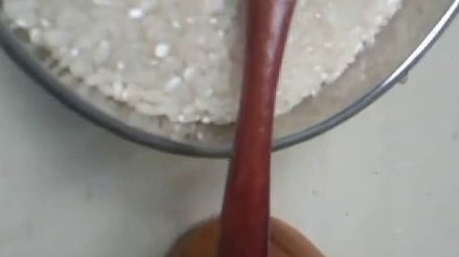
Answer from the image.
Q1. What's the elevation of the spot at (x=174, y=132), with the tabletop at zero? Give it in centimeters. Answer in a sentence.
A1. The spot at (x=174, y=132) is 5.8 centimetres above the tabletop.

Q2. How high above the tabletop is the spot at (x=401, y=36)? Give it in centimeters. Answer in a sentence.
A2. Relative to the tabletop, the height of the spot at (x=401, y=36) is 5.8 centimetres.

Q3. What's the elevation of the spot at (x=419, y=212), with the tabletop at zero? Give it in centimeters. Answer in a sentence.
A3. Relative to the tabletop, the height of the spot at (x=419, y=212) is 0.0 centimetres.

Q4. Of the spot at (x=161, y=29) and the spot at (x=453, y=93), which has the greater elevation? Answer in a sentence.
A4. Of the spot at (x=161, y=29) and the spot at (x=453, y=93), the spot at (x=161, y=29) is higher.

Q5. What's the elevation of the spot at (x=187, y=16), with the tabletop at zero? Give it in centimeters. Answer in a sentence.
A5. Relative to the tabletop, the height of the spot at (x=187, y=16) is 5.6 centimetres.

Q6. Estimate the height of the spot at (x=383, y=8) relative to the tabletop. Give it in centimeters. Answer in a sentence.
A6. Relative to the tabletop, the height of the spot at (x=383, y=8) is 5.4 centimetres.

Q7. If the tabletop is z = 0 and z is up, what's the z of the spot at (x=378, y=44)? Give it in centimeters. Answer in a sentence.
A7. Relative to the tabletop, the height of the spot at (x=378, y=44) is 5.4 centimetres.

